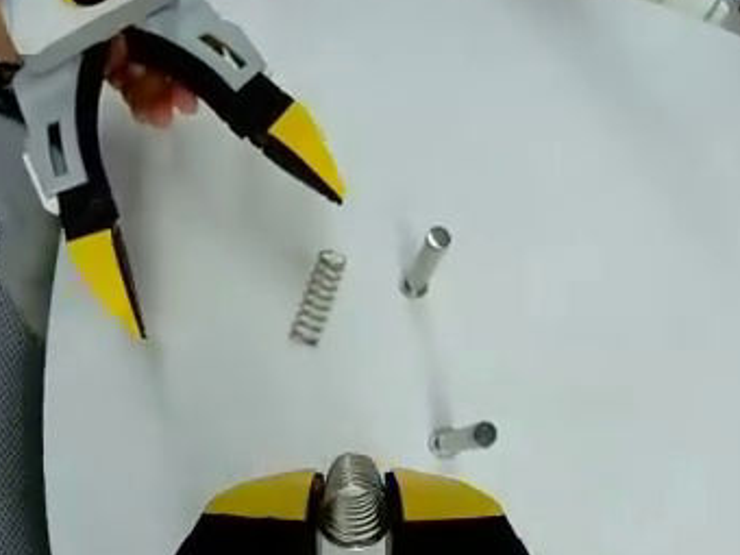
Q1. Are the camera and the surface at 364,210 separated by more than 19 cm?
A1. yes

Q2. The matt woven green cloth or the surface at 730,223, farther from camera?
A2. I can't see the matt woven green cloth here.

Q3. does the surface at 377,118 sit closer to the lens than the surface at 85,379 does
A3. no

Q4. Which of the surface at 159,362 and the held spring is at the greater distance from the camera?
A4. The surface at 159,362 lies farther out.

